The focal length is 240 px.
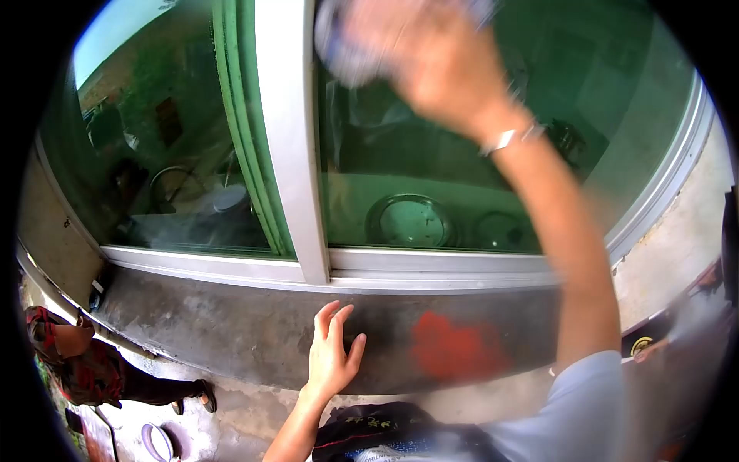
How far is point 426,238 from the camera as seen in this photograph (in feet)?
2.530

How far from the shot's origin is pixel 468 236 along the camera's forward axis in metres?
0.741

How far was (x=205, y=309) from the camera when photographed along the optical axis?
38.5 centimetres

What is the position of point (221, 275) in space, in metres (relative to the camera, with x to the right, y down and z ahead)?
(-0.315, 0.059, 0.397)

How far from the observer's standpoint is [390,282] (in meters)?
0.440

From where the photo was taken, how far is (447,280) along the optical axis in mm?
449

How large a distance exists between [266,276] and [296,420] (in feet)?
0.834

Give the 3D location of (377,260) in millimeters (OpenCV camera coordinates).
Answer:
(-2, 27, 434)

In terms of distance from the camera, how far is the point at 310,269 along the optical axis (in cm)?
37.6

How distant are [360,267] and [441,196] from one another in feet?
2.020

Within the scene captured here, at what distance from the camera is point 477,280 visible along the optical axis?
0.454m

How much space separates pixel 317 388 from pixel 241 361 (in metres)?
0.172

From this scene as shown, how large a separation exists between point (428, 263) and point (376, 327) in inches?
6.01

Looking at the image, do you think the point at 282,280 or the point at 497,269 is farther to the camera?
the point at 497,269

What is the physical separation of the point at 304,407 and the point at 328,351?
0.100m

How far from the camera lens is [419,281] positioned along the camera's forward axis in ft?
1.453

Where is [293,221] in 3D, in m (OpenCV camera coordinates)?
(-0.106, -0.030, 0.279)

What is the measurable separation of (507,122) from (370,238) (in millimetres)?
614

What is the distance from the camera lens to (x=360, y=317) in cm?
42.9
